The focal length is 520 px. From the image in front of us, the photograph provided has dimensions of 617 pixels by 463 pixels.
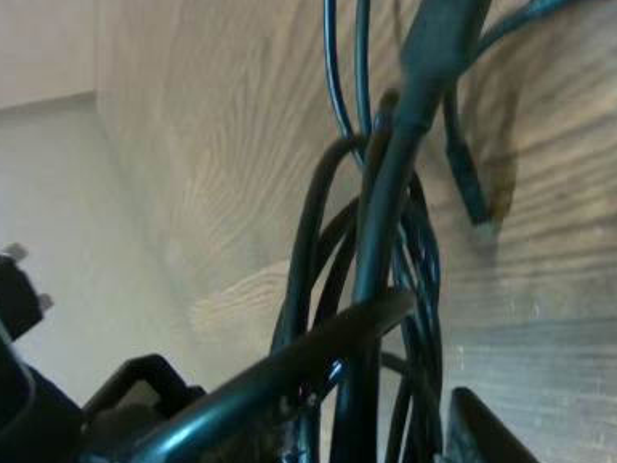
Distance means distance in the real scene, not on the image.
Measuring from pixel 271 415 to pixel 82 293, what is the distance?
85.2cm

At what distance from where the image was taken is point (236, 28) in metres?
0.341

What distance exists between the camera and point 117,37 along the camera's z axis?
622mm

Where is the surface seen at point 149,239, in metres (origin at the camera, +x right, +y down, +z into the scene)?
(-0.264, 0.013, 0.917)

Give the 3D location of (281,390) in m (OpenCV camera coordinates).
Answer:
(-0.004, 0.026, 0.089)

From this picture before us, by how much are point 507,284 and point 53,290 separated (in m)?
0.793

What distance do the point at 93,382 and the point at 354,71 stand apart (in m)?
0.746

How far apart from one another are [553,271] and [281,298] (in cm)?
30.2

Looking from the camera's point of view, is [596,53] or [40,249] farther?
[40,249]

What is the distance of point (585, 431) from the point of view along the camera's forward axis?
0.660 feet

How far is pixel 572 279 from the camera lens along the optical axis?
0.180 metres

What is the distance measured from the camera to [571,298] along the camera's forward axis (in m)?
0.183

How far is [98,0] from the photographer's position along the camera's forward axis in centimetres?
64.5

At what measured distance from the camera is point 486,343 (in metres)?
0.236

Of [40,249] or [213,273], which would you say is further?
[40,249]

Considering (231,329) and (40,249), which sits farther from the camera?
(40,249)

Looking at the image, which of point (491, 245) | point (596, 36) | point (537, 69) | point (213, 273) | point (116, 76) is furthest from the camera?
point (116, 76)

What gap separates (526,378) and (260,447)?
0.604 feet

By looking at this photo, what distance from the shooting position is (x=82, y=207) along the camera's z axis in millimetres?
886

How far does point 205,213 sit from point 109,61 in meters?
0.290

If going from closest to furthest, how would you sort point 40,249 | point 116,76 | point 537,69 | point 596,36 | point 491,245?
point 596,36, point 537,69, point 491,245, point 116,76, point 40,249

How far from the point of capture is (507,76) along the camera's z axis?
6.78 inches

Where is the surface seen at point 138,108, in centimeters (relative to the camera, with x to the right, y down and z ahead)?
(-20.6, -15.2, 66.4)
